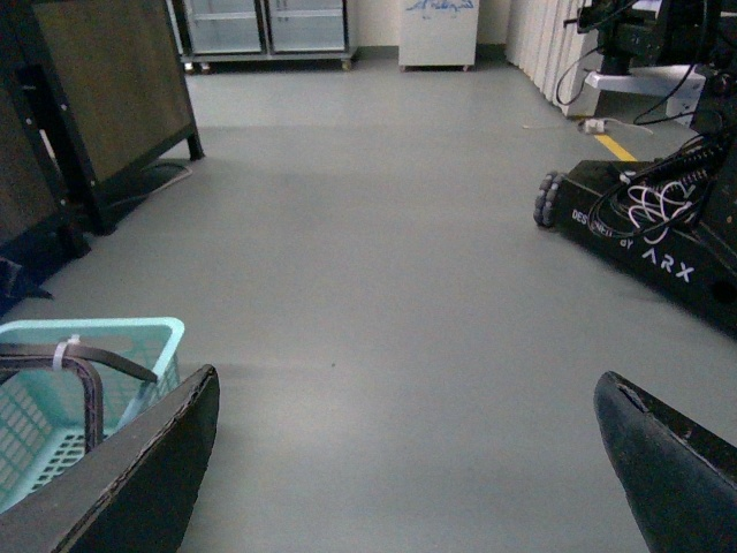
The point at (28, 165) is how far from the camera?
Approximately 42.9 inches.
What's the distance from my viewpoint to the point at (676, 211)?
Approximately 35.6 inches.
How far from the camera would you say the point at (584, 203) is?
Approximately 43.5 inches.
